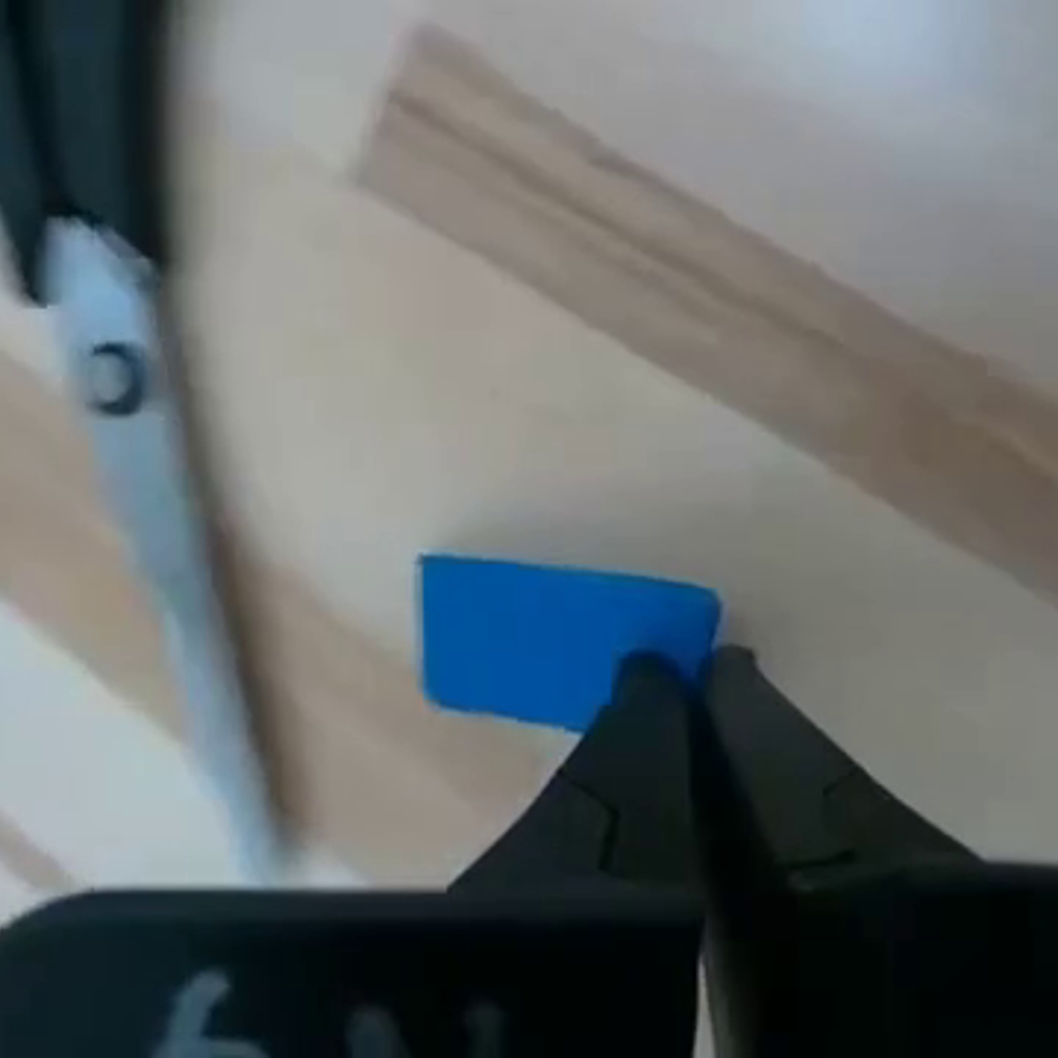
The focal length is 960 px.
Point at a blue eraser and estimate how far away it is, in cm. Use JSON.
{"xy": [536, 630], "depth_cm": 11.9}
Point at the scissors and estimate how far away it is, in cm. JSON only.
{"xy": [39, 69], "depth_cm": 13.1}
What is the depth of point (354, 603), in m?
0.14
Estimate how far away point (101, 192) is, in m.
0.13
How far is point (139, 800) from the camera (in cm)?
15.3
